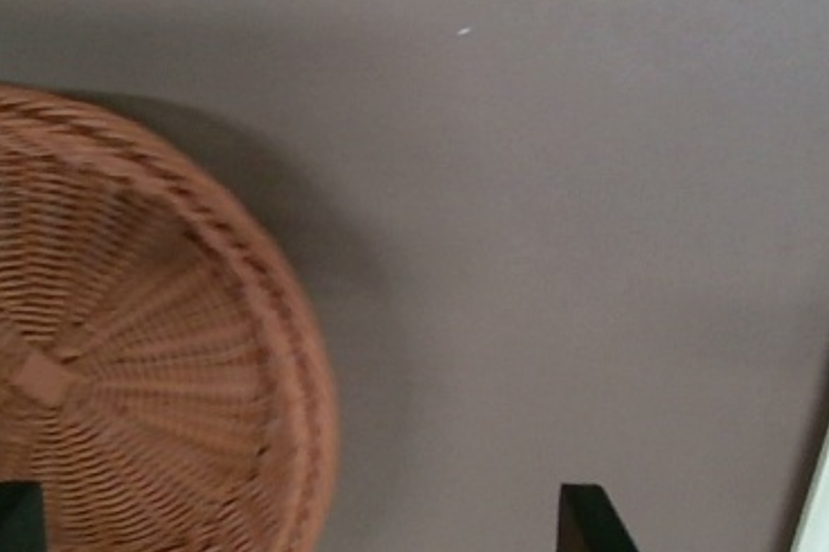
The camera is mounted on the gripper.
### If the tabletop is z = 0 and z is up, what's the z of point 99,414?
About 17 mm.

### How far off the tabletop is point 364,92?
About 0 mm.

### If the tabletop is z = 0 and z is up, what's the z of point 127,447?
About 16 mm.

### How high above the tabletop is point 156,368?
About 16 mm.

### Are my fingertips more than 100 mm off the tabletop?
Yes.

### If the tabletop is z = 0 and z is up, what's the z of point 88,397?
About 17 mm.

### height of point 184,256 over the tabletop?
About 16 mm.

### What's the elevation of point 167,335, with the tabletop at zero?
About 16 mm.

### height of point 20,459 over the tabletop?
About 15 mm.

